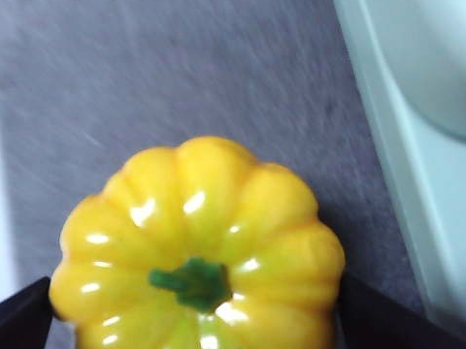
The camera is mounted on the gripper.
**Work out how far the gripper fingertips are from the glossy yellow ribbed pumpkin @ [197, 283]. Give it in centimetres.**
2.7cm

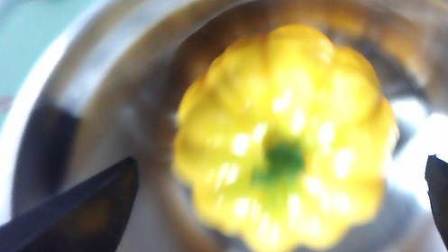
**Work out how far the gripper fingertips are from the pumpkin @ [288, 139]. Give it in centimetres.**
1.0cm

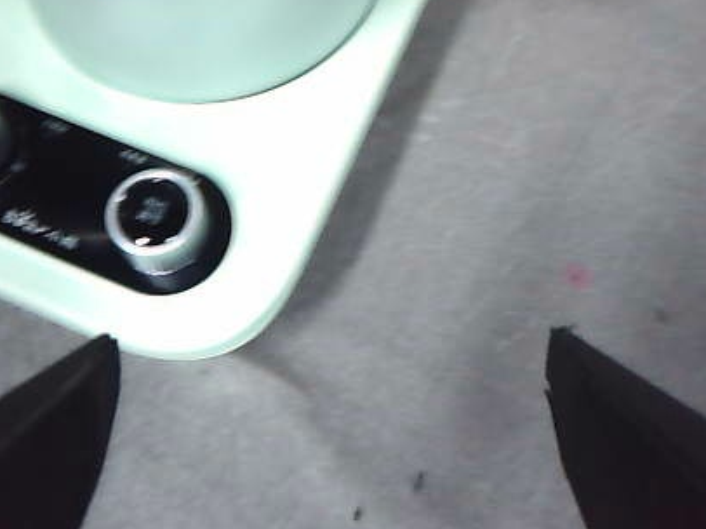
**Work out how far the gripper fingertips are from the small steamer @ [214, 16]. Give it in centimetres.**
16.4cm

